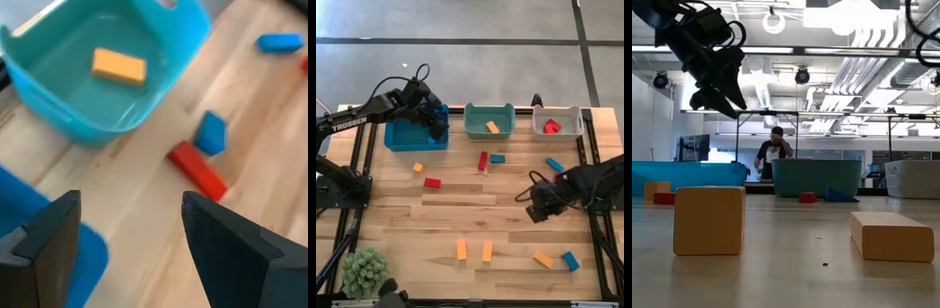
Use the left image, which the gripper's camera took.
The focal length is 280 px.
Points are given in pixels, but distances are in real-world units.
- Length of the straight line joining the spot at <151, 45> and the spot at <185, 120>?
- Approx. 4.3in.
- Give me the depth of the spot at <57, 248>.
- Approx. 2.6in.
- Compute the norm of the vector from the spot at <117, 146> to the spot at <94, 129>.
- Approx. 3.5in.
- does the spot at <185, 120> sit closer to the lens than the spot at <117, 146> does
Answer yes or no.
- No.
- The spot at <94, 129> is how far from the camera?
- Approx. 8.6in.
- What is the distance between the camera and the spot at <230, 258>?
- Approx. 3.1in.
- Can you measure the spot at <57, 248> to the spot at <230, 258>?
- Approx. 1.8in.
